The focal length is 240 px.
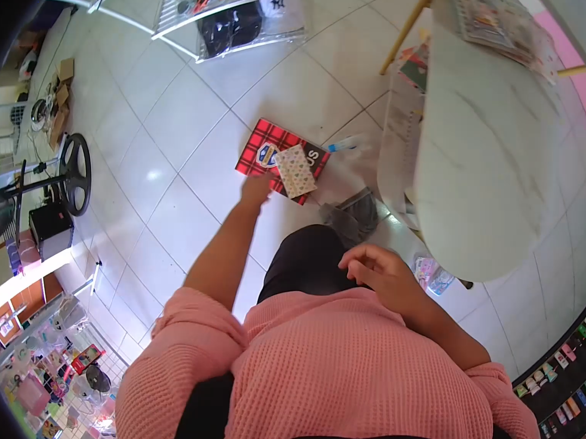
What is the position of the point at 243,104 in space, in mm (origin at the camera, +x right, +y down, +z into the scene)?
(-166, -367, 683)

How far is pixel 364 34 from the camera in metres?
0.576

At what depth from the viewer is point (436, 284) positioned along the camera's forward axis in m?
0.700

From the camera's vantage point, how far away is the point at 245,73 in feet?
2.116

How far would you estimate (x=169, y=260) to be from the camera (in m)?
0.889

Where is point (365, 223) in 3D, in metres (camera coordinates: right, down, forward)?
(0.227, 0.011, 0.717)

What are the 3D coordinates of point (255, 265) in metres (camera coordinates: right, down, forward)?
(-0.134, 0.162, 0.813)

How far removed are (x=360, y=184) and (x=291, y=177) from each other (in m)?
0.207

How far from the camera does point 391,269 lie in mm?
294

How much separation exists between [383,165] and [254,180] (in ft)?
1.047

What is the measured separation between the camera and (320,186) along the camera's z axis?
711mm

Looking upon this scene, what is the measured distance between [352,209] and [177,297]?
21.87 inches

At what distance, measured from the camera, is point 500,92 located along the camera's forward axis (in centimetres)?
20.4

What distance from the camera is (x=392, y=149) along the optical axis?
534 millimetres

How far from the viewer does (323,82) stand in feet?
2.060
